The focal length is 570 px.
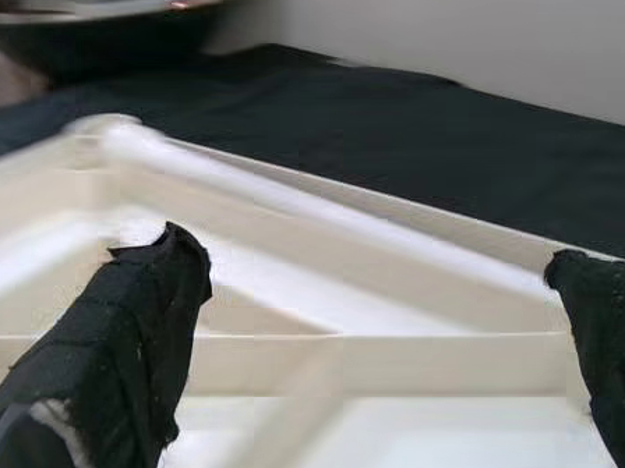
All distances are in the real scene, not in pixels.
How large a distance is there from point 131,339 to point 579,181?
0.436 metres

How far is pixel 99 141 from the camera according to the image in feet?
1.368

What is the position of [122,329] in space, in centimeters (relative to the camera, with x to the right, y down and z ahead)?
(-2.3, 1.2, 7.2)

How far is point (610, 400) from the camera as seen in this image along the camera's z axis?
0.081 meters

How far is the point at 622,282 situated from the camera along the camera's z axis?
0.265 ft

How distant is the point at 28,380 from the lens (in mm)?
64

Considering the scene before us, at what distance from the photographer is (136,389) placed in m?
0.075

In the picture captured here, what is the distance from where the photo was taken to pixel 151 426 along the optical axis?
7.9cm

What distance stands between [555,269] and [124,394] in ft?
0.247

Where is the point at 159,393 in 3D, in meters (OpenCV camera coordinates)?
(-0.021, 0.022, 0.082)

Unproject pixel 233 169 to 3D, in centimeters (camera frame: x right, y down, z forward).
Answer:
(-4.8, -4.0, 35.3)

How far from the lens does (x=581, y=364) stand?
9.1 cm

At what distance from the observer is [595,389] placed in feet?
0.284

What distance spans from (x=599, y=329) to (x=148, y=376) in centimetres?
6.7

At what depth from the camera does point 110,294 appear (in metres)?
0.077
